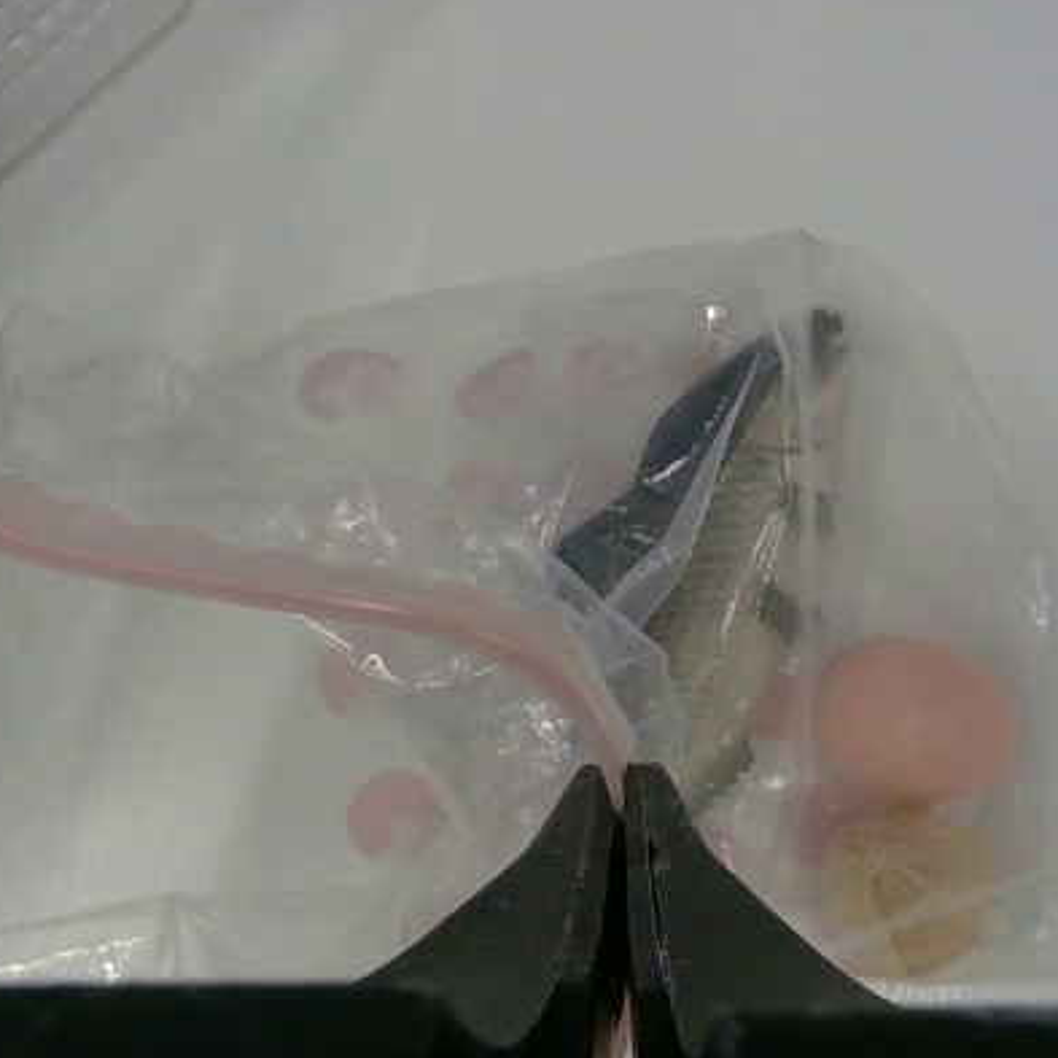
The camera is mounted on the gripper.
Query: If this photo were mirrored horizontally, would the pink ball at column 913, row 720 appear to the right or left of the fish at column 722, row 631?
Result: left
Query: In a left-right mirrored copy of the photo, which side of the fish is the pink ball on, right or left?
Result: left
